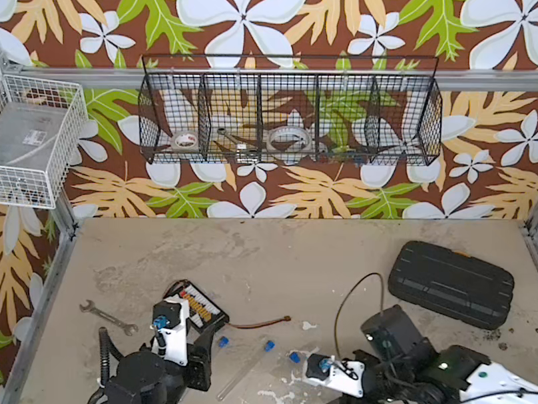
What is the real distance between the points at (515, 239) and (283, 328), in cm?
64.3
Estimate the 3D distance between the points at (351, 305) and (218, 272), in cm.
31.7
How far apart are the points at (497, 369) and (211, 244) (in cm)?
76.5
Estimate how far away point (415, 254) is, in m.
1.086
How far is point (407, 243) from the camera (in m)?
1.112
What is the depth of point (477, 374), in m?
0.580
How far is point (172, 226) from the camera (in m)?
1.236
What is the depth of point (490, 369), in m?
0.584
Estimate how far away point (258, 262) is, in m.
1.162
